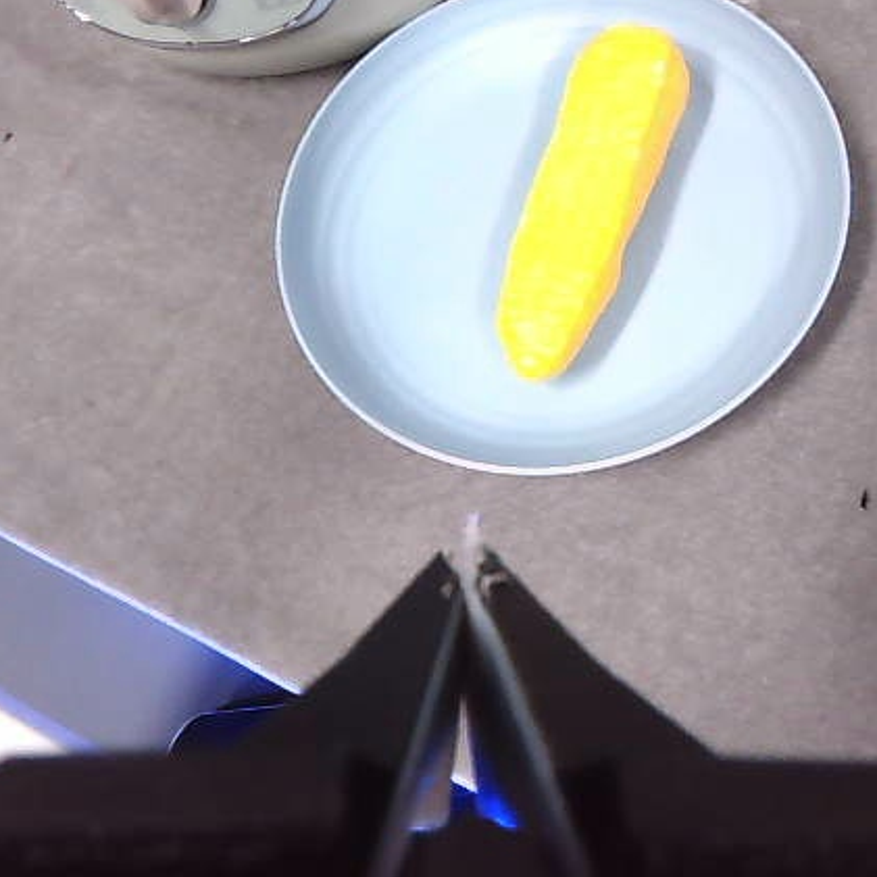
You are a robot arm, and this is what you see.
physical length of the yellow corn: 13.0 cm.
